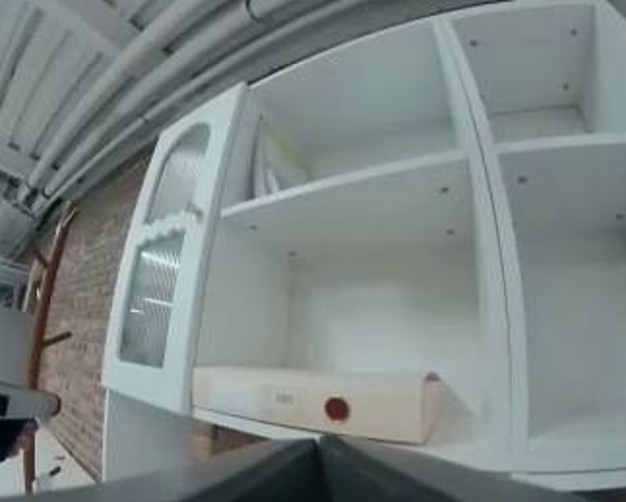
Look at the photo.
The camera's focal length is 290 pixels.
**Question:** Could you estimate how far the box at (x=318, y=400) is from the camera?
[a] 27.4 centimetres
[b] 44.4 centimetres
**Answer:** [a] 27.4 centimetres

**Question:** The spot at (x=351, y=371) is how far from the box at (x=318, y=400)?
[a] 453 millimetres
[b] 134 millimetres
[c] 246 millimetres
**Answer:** [c] 246 millimetres

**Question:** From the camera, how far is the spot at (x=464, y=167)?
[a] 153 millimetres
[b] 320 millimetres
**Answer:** [b] 320 millimetres

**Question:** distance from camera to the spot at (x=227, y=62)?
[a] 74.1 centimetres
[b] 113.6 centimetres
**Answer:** [b] 113.6 centimetres

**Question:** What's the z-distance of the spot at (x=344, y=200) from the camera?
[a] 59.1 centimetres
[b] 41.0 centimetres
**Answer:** [b] 41.0 centimetres

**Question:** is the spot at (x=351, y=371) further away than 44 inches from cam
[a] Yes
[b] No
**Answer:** [b] No

